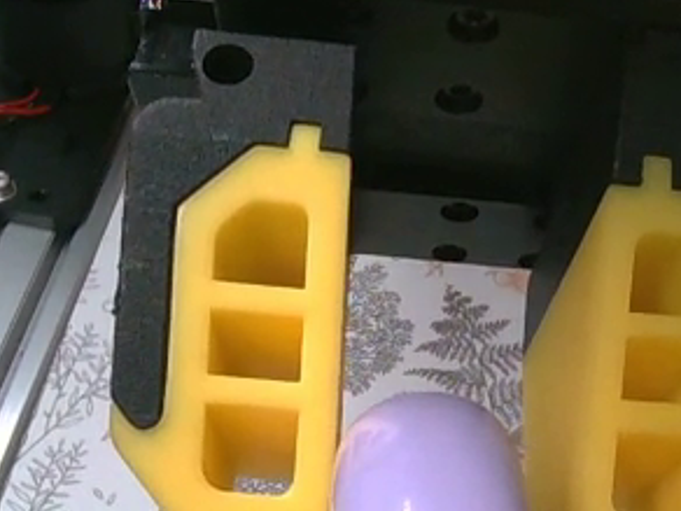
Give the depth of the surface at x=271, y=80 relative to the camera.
approximately 11.3 cm
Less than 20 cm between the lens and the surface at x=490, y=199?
yes
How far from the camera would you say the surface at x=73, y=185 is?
approximately 42.9 cm
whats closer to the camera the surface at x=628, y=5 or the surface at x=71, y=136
the surface at x=628, y=5
